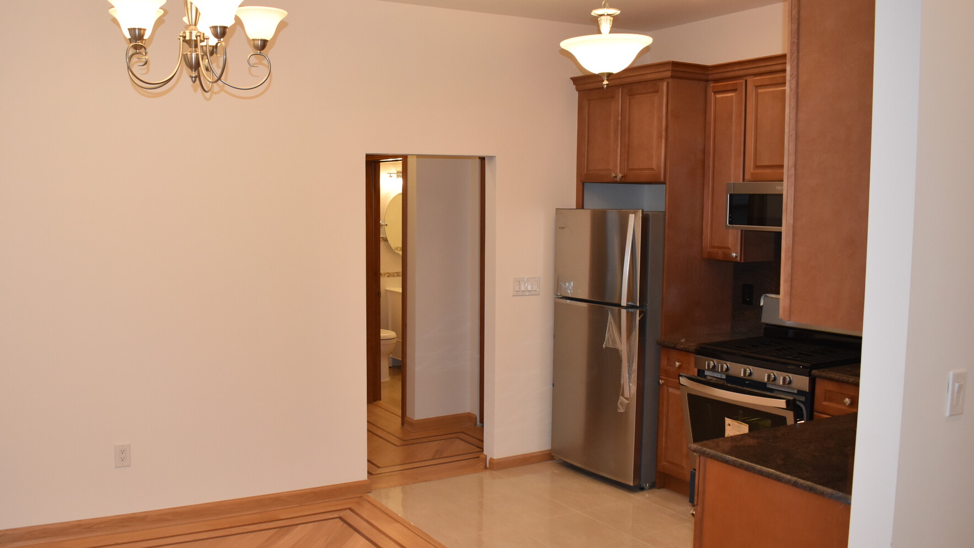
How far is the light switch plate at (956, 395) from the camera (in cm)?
207.8
